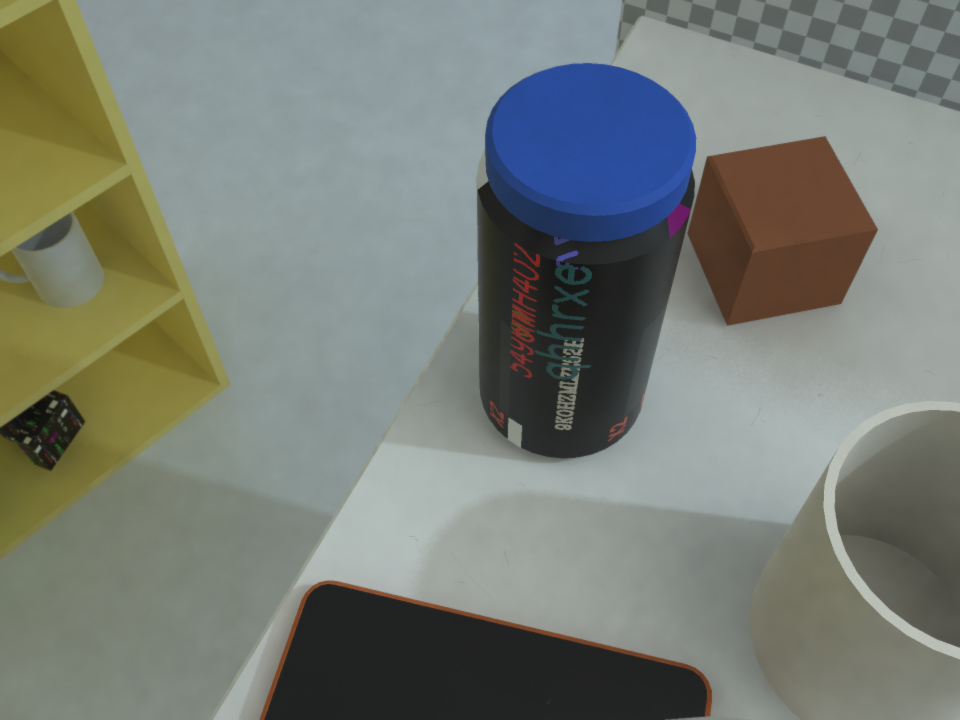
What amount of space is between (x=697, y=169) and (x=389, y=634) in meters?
0.26

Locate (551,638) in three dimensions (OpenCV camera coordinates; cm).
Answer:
(2.5, 9.6, 35.1)

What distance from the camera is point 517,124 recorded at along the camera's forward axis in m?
0.29

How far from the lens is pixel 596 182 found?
0.28 m

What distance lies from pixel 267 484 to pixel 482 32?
3.114 feet

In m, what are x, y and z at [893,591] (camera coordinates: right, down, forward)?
(0.147, 0.082, 0.363)

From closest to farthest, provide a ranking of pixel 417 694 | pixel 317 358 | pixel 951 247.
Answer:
1. pixel 417 694
2. pixel 951 247
3. pixel 317 358

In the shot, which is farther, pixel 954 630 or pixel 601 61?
pixel 601 61

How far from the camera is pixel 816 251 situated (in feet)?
1.30

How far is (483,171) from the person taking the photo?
0.31 meters

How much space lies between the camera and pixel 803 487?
1.280ft

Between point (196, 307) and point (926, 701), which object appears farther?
point (196, 307)

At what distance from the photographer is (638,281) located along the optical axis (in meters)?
0.30

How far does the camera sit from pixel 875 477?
0.34 m

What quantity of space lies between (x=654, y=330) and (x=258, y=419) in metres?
1.14

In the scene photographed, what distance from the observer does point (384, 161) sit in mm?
1680

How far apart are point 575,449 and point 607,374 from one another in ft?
0.17
